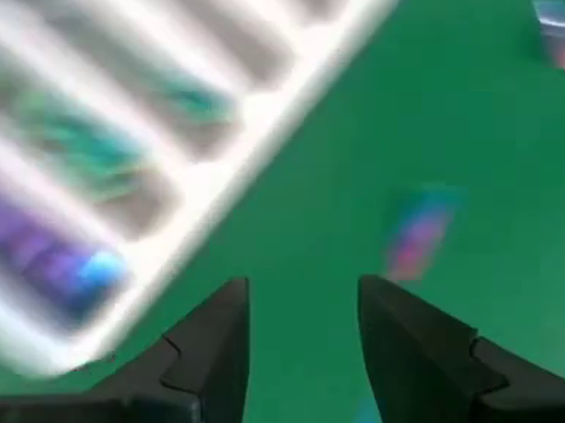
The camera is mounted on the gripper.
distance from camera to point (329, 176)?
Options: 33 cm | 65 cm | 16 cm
33 cm
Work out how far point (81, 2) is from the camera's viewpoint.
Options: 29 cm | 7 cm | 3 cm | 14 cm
29 cm
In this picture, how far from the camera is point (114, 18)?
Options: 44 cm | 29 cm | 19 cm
29 cm
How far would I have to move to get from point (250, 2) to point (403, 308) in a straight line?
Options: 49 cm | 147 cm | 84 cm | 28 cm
28 cm
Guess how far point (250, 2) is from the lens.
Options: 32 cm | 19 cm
32 cm
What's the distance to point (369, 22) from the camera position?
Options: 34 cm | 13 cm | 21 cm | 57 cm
34 cm
